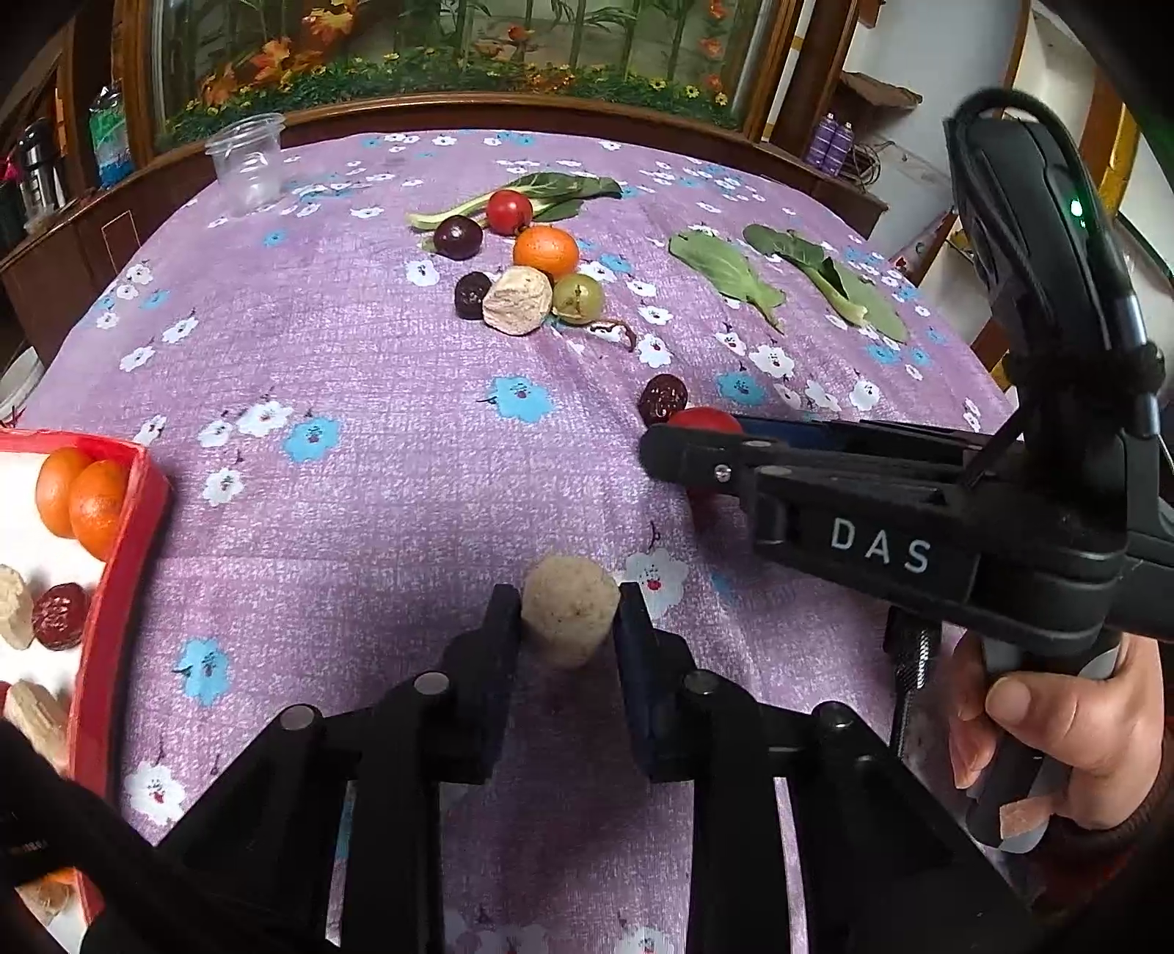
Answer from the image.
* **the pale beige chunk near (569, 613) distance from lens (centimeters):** 10.6
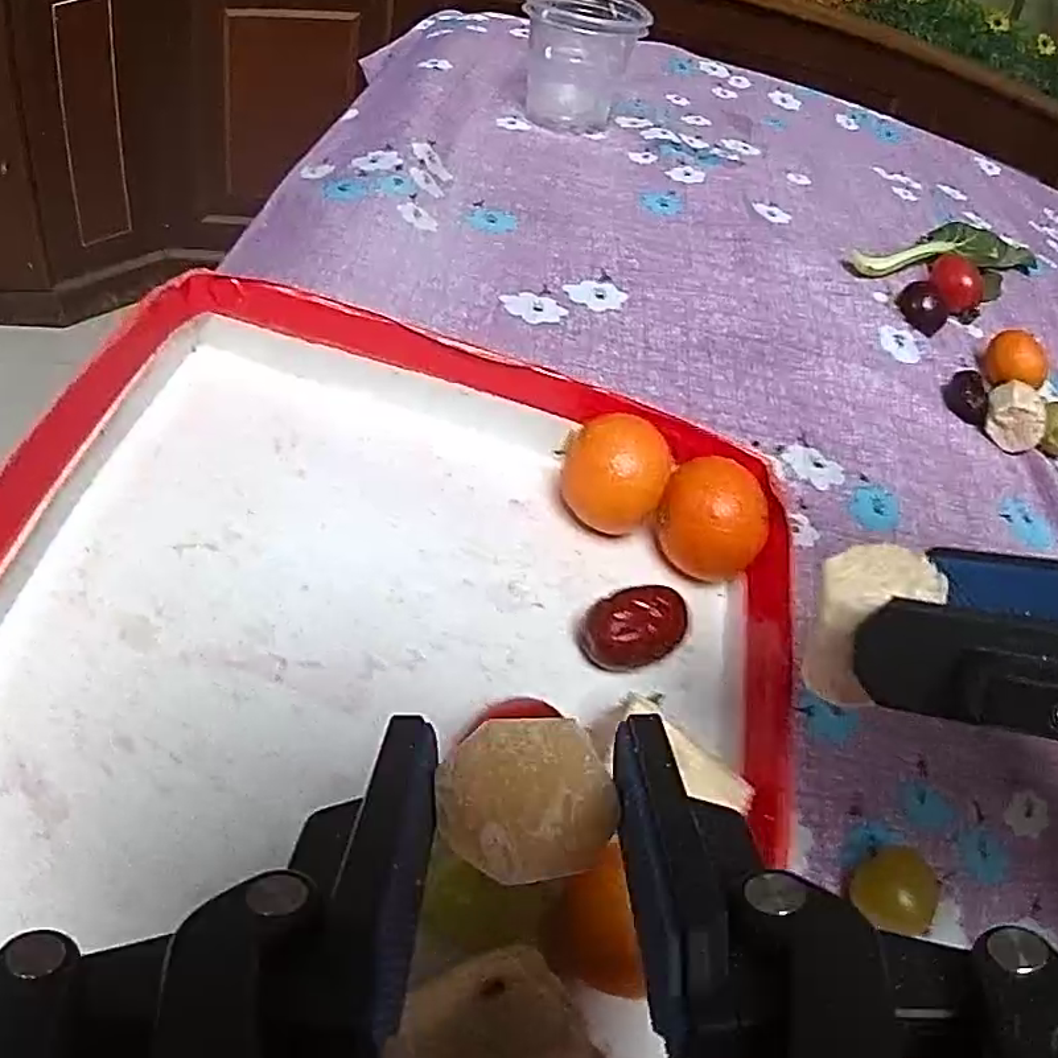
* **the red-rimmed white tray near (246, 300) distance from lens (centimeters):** 24.4
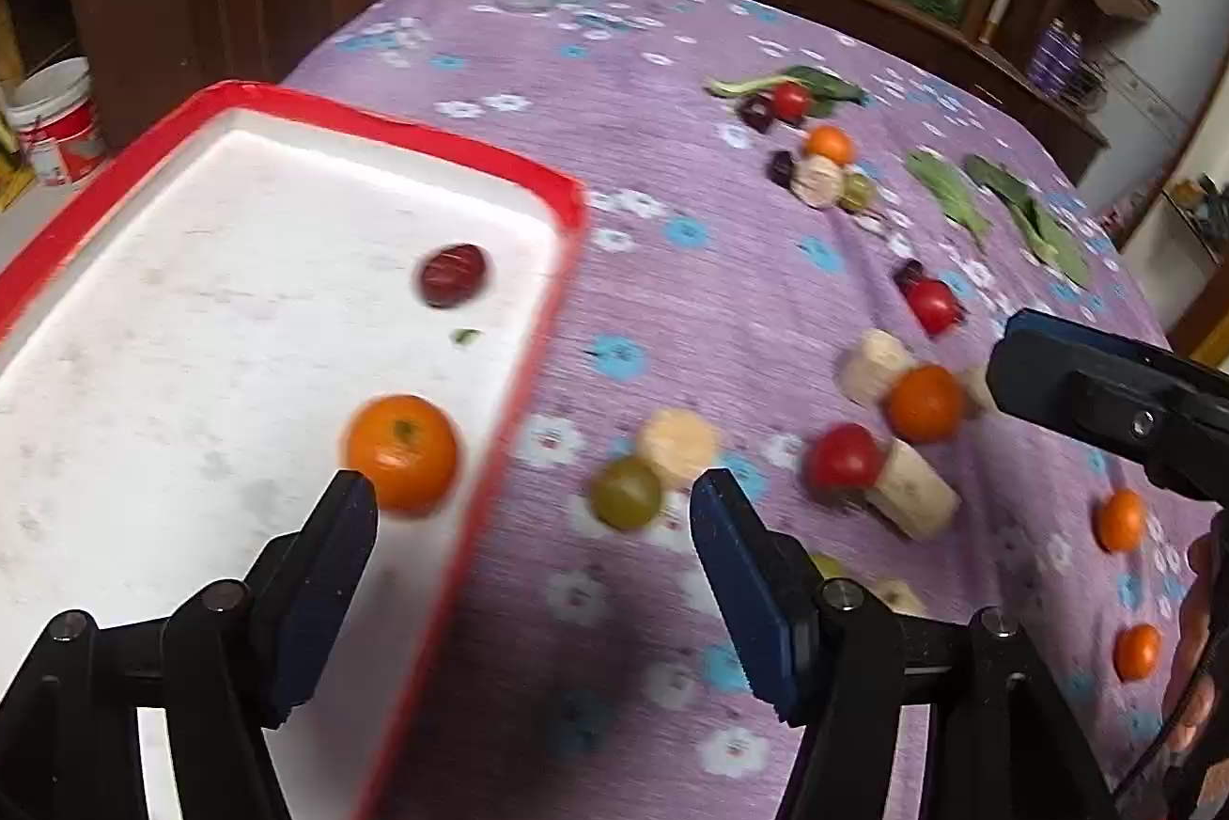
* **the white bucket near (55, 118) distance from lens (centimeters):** 115.9
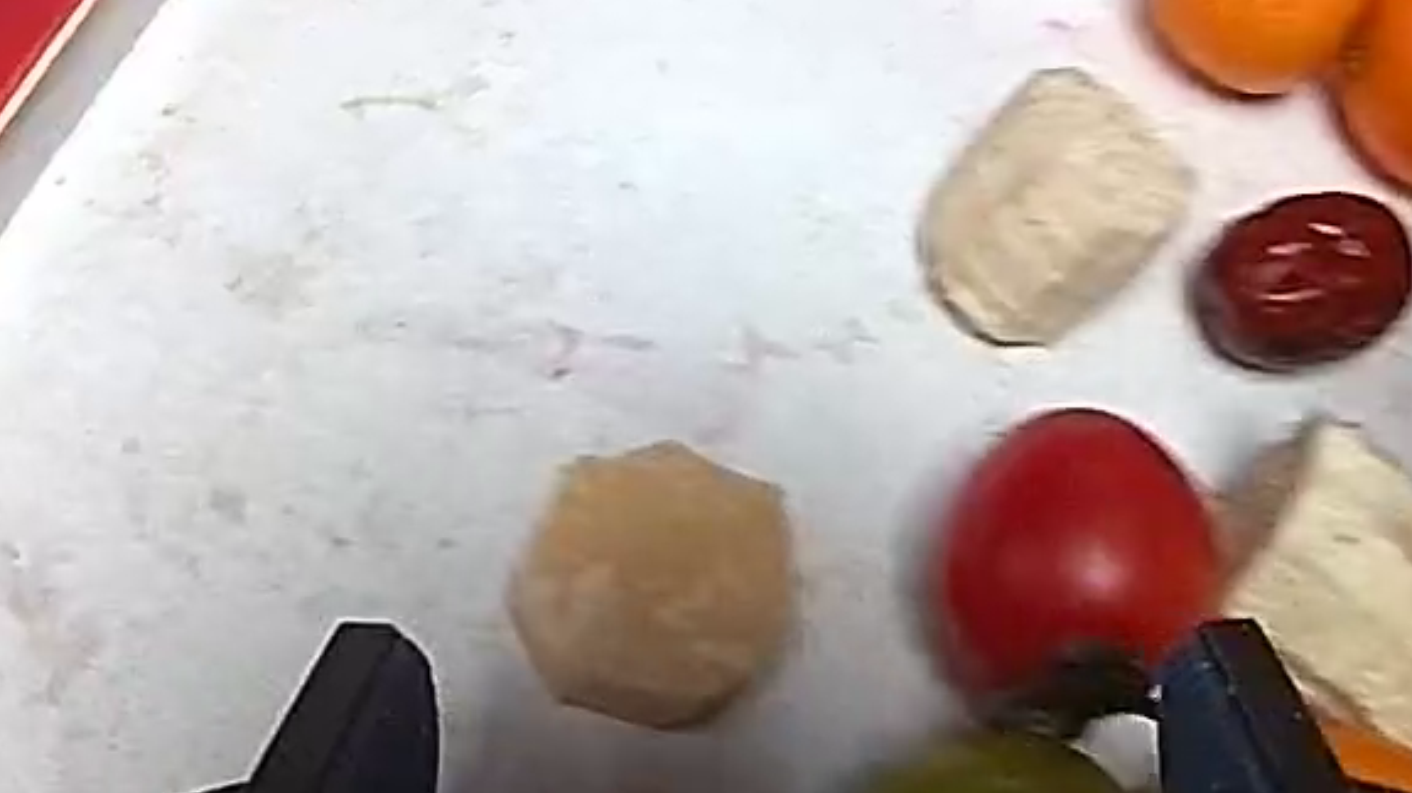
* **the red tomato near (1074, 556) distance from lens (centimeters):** 14.1
